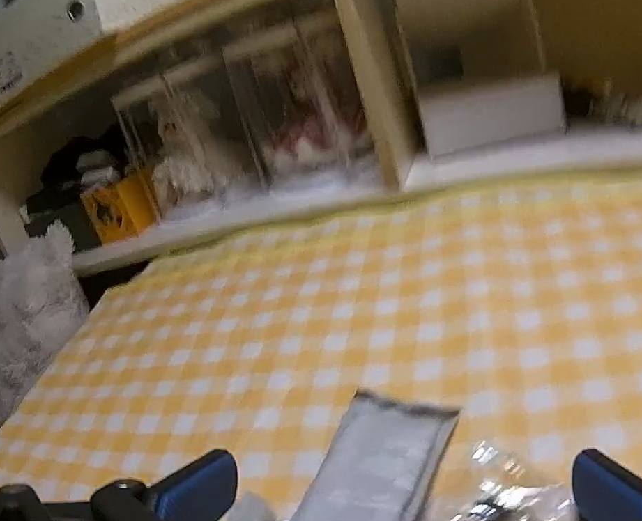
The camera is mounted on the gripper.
The spot at pixel (353, 323) has a depth from the camera of 43.2 cm.
Measured from the camera, the closer of the spot at pixel (430, 299) and the spot at pixel (12, 310) is the spot at pixel (430, 299).
From where the picture was taken, the spot at pixel (23, 244) is about 83.9 cm away.
The front-to-back separation from the spot at pixel (296, 448) back to the spot at pixel (517, 57) is 27.6 cm.
